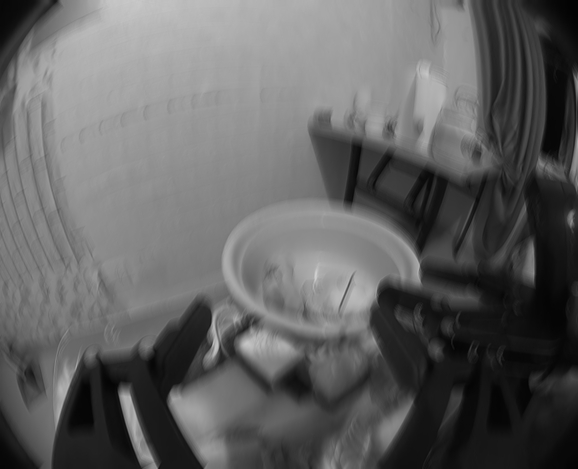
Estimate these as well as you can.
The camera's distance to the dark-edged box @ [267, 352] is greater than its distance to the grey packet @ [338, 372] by 0.034 meters.
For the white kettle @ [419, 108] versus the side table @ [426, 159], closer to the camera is the white kettle.
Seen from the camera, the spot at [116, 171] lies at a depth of 0.487 meters.
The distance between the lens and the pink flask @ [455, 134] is 0.328 meters.
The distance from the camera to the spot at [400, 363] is 0.071 meters.
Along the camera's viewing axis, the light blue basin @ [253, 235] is 0.323 meters out.
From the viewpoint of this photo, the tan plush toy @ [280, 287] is 0.276 meters away.
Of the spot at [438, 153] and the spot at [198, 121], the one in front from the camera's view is the spot at [438, 153].
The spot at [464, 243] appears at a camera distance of 1.283 meters.
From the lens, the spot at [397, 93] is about 0.841 meters away.
